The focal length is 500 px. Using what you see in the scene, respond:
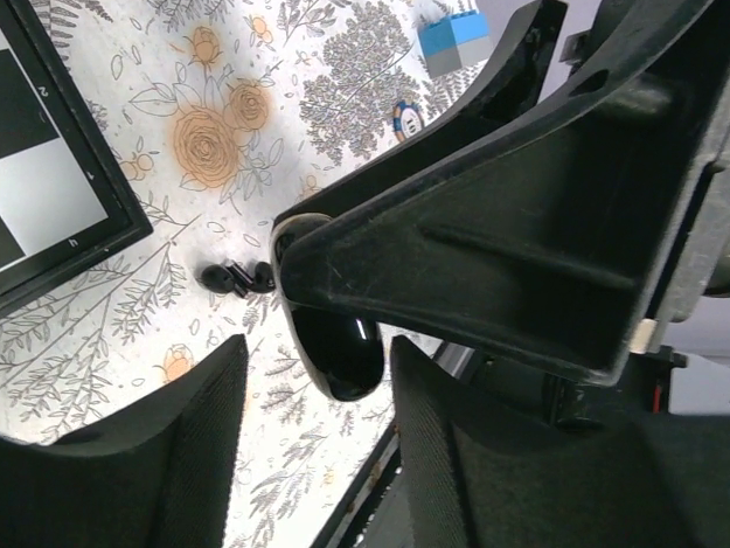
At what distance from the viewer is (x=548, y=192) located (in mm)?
118

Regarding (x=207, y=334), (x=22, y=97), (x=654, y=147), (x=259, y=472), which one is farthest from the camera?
(x=259, y=472)

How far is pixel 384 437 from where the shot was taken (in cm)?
37.2

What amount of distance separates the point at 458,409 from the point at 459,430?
0.47 inches

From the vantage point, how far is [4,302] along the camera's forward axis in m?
0.173

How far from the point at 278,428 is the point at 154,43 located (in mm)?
221

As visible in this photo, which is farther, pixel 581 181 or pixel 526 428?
pixel 581 181

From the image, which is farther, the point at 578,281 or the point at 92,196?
the point at 92,196

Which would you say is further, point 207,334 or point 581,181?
point 207,334

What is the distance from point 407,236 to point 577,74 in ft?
0.177

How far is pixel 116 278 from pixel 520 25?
0.196m

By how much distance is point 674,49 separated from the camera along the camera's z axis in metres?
0.114

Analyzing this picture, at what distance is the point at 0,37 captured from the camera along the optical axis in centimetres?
17.7

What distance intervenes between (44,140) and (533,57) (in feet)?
0.597

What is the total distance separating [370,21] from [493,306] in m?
0.325

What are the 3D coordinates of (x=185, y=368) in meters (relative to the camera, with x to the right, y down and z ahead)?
(-0.093, 0.049, 0.252)

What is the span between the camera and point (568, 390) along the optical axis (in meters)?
0.393

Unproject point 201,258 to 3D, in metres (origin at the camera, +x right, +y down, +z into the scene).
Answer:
(-0.087, -0.008, 0.262)

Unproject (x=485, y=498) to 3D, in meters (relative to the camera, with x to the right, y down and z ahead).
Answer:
(0.014, 0.026, 0.059)

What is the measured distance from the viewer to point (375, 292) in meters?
0.117

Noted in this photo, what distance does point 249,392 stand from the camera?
28.1cm

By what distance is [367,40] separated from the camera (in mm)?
375

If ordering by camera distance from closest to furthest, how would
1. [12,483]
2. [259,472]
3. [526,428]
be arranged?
1. [12,483]
2. [526,428]
3. [259,472]
